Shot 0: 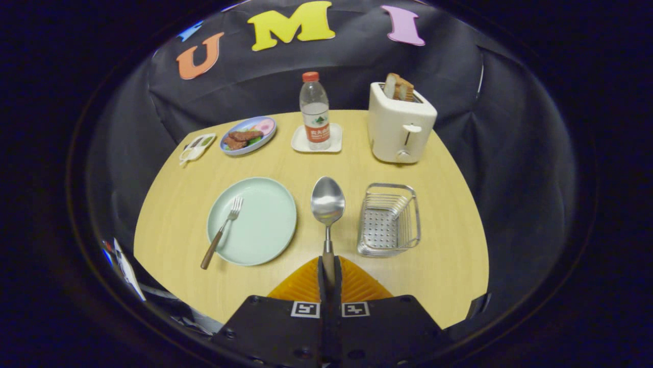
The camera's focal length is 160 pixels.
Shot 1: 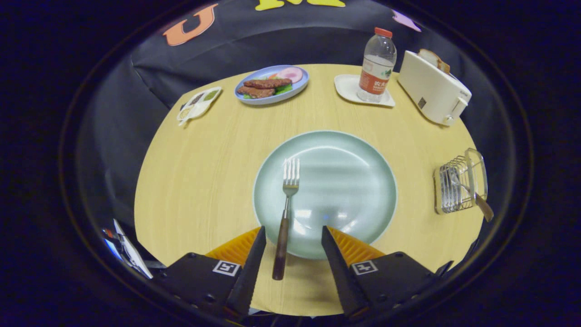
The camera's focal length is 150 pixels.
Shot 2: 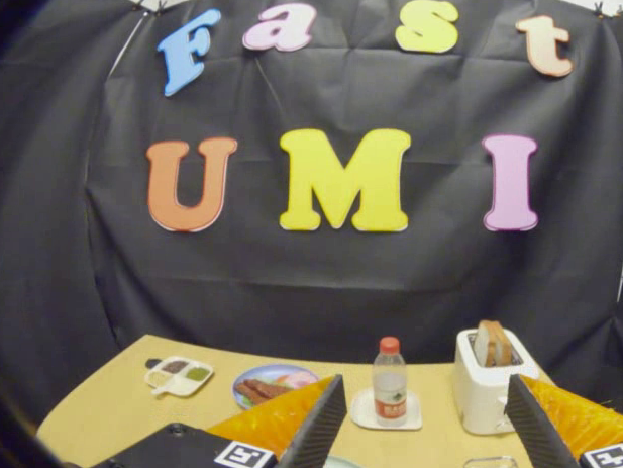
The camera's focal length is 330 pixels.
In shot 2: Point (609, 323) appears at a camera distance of 0.695 m.
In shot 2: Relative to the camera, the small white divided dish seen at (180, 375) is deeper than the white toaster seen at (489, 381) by 0.297 m.
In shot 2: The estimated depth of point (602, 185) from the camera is 0.665 m.
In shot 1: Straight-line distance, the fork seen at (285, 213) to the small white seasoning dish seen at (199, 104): 0.470 m.
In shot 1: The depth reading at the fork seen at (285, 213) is 0.183 m.
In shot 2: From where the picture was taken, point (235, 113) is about 0.925 m away.
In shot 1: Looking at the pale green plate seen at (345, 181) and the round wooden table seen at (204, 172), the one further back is the round wooden table.
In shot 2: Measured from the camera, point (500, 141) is 0.770 m away.
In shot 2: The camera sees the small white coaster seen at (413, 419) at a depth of 0.521 m.
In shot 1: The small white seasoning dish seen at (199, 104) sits 0.366 m from the camera.
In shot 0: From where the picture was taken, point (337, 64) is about 0.484 m away.
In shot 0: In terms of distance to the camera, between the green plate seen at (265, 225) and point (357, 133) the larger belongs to point (357, 133).
